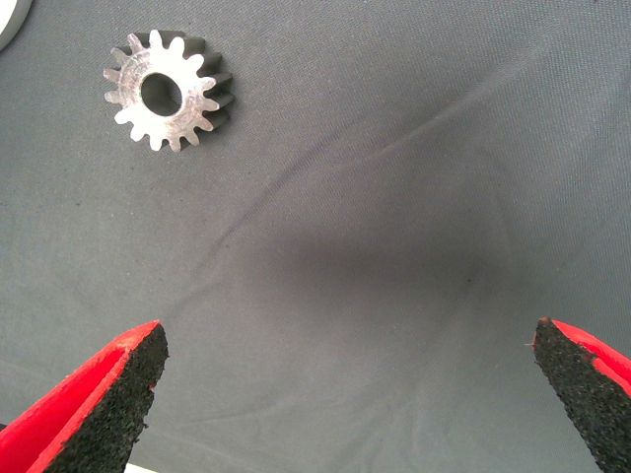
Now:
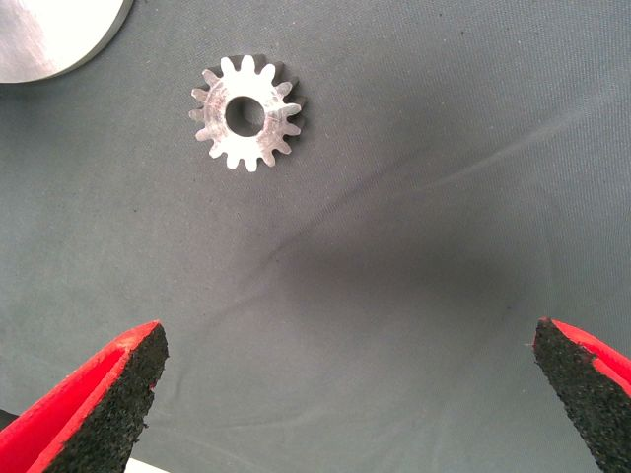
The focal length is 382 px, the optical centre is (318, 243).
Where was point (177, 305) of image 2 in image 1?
[134, 299]
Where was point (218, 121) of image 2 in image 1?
[134, 102]
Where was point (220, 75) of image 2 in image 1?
[129, 53]
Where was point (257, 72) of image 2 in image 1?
[166, 47]
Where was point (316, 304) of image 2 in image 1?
[272, 288]
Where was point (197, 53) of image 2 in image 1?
[116, 35]
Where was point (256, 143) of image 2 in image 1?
[177, 122]
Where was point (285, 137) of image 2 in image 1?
[205, 113]
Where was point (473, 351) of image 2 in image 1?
[439, 327]
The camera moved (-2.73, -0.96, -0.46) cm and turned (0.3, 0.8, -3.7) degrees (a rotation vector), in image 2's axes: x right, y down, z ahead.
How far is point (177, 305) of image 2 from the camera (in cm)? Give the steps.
Same point in image 1: (134, 299)
Lens distortion: small
With the camera's turn undone = (134, 299) rotated by (-0.3, -0.8, 3.7) degrees = (124, 289)
Disparity in x = 124 - 177 = -53 px
Pixels from centre = 124 - 318 = -194 px
Depth = (focal length * move right - pixels from centre * move ahead) / disparity = (382 * (-2.73) - (-194) * (-0.46)) / (-53) = (-1042.86 - 89.24) / (-53) = -1132.1 / (-53) = 21.4 cm
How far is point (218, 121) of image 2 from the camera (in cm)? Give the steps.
Same point in image 1: (134, 102)
Lens distortion: small
With the camera's turn undone = (134, 102) rotated by (-0.3, -0.8, 3.7) degrees = (137, 92)
Disparity in x = 137 - 218 = -81 px
Pixels from centre = 137 - 318 = -181 px
Depth = (focal length * move right - pixels from centre * move ahead) / disparity = (382 * (-2.73) - (-181) * (-0.46)) / (-81) = (-1042.86 - 83.26) / (-81) = -1126.12 / (-81) = 13.9 cm
